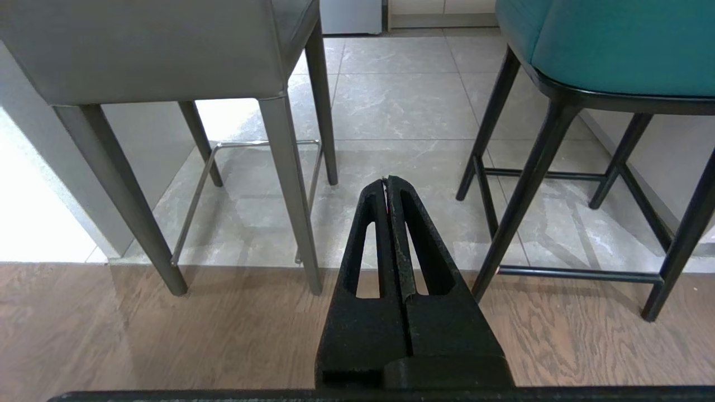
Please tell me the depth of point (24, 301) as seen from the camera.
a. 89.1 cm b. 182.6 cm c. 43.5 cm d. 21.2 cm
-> a. 89.1 cm
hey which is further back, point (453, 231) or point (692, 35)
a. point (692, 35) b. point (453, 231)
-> b. point (453, 231)
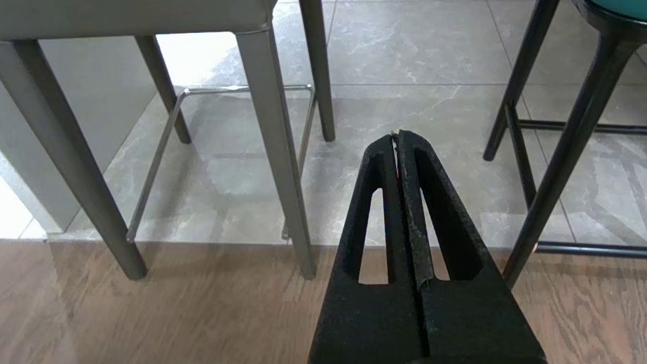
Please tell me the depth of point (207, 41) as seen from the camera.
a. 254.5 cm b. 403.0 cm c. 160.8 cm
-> c. 160.8 cm
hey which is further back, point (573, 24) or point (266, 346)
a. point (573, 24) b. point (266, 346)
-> a. point (573, 24)
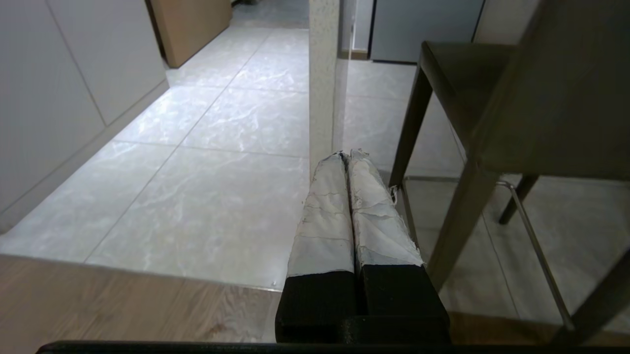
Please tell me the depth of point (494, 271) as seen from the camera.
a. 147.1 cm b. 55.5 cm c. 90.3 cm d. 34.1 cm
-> c. 90.3 cm
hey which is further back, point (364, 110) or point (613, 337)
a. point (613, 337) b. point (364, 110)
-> b. point (364, 110)
